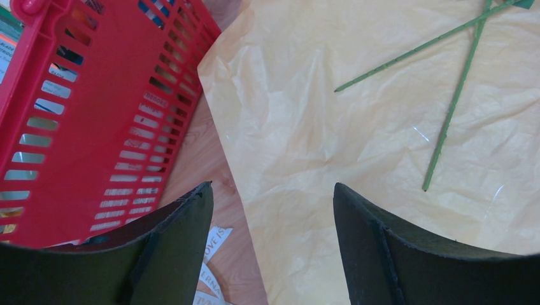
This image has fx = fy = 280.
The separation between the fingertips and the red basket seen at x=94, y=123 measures 219mm.
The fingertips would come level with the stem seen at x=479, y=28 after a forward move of 216mm.
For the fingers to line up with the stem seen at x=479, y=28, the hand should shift 225mm right.
